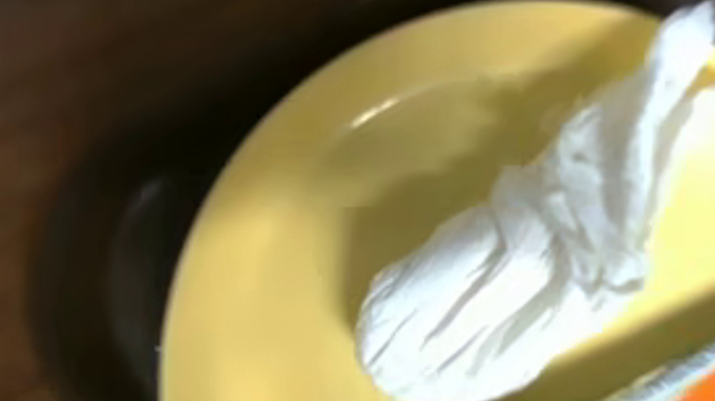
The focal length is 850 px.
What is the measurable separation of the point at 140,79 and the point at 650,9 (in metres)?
0.140

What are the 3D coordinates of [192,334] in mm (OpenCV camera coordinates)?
(-39, 32, 210)

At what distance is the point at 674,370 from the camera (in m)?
0.205

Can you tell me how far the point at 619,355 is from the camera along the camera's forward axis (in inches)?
8.49

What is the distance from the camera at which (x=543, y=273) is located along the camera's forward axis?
0.199m

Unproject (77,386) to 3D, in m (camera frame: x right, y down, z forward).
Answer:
(-0.072, 0.049, 0.230)

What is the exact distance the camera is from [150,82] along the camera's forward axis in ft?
0.792

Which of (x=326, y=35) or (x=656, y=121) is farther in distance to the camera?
(x=326, y=35)

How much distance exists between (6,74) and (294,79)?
7.7 centimetres

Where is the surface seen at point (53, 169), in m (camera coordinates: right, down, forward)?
(-0.079, -0.008, 0.240)

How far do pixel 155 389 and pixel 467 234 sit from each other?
0.093 metres

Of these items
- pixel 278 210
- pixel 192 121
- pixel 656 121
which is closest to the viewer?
pixel 656 121

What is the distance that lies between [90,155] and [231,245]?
0.173ft

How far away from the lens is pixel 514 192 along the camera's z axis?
204 millimetres

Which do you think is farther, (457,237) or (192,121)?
(192,121)

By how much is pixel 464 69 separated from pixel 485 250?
0.160 ft

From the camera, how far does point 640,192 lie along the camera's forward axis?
19.7cm

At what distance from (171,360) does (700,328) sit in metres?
0.134

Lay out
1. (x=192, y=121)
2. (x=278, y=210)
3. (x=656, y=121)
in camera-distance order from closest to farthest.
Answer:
(x=656, y=121) < (x=278, y=210) < (x=192, y=121)

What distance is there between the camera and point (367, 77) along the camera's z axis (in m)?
0.215

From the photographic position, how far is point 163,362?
206mm

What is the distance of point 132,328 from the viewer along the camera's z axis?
23.2 cm

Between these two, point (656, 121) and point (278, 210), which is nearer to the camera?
point (656, 121)
